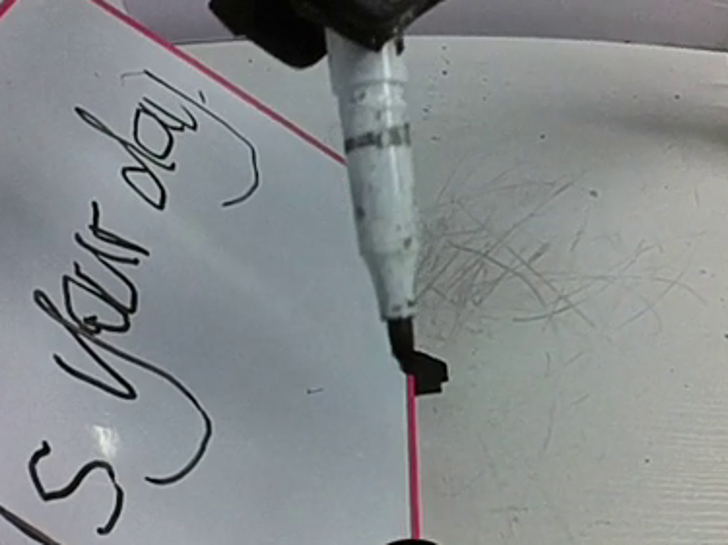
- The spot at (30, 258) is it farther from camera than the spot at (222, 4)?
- Yes
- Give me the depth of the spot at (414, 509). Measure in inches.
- Roughly 12.9 inches
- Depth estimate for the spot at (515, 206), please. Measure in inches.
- Roughly 19.1 inches
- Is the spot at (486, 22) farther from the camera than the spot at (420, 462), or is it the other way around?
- The spot at (486, 22)
